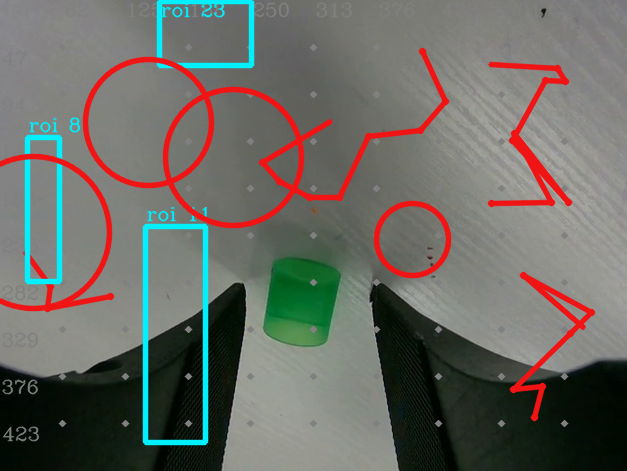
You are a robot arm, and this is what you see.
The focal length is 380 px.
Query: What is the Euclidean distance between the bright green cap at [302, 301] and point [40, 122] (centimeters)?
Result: 11.6 cm.
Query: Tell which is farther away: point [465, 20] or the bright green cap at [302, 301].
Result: The bright green cap at [302, 301].
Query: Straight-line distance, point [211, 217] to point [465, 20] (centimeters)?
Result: 10.5 cm.
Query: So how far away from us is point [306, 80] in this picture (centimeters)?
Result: 12.0 cm.
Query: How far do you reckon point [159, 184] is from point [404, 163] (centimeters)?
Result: 8.9 cm.
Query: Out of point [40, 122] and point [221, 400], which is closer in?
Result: Point [221, 400].
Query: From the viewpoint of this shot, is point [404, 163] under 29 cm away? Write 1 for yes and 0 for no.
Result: 1
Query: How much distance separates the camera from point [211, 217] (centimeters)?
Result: 14.6 cm.
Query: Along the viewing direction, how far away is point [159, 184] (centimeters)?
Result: 14.3 cm.
